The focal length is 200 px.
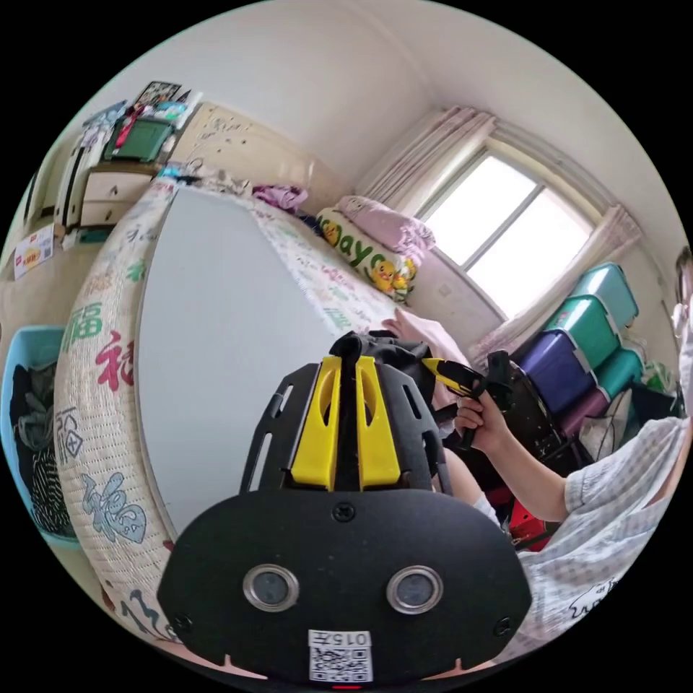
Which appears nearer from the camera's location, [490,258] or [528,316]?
[528,316]

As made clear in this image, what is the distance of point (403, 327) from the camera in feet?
2.36

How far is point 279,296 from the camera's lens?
0.55 m

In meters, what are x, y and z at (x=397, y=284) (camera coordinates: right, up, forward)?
(0.377, 0.533, 1.488)

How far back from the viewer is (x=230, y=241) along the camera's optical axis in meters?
0.59

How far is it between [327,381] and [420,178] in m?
2.35

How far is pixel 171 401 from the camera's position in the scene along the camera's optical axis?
209 mm

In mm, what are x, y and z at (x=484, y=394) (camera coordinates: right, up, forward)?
(229, -68, 292)

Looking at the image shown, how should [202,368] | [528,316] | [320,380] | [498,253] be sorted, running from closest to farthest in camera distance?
[320,380], [202,368], [528,316], [498,253]

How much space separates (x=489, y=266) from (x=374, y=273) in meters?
1.21

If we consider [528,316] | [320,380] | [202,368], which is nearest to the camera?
[320,380]

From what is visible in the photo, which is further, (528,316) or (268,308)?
(528,316)

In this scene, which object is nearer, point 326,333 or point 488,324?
point 326,333

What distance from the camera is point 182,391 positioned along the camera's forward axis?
0.23 meters

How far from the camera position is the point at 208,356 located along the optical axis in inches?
11.57

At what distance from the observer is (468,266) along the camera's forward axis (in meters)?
1.68

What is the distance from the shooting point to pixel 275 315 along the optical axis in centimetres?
48.1

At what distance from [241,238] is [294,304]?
41.8 centimetres

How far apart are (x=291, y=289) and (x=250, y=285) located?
0.504ft

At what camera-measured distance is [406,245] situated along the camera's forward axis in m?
1.30

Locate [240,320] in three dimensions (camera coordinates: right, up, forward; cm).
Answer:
(-23.2, 7.2, 39.5)

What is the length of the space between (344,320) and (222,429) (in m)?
0.57

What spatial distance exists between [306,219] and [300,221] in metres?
0.10
